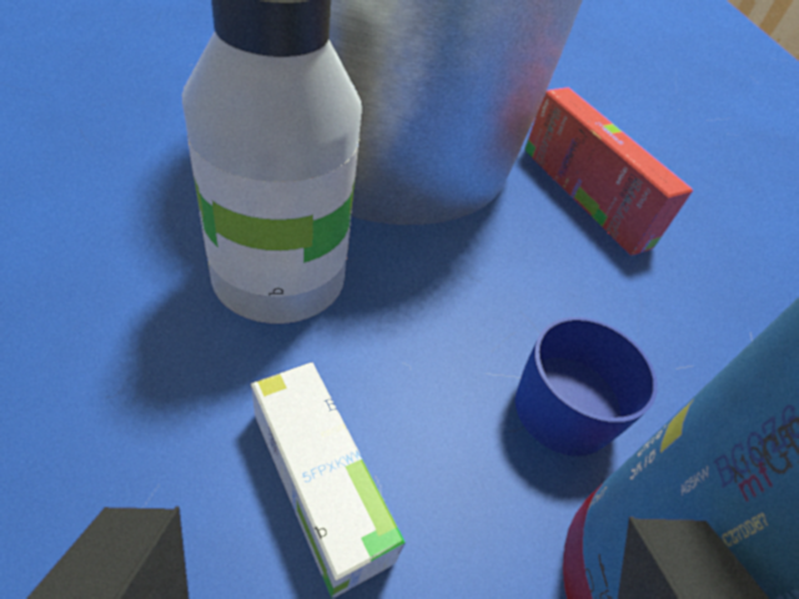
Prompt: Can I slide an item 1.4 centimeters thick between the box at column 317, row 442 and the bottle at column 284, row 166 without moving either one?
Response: Yes

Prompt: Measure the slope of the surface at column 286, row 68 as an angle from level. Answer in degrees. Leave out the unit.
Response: 59

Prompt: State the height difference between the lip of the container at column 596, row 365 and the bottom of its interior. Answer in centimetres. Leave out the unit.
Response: 2.1

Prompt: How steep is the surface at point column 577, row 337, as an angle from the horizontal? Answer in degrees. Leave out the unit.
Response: 87

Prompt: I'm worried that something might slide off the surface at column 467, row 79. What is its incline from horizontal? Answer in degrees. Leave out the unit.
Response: 88

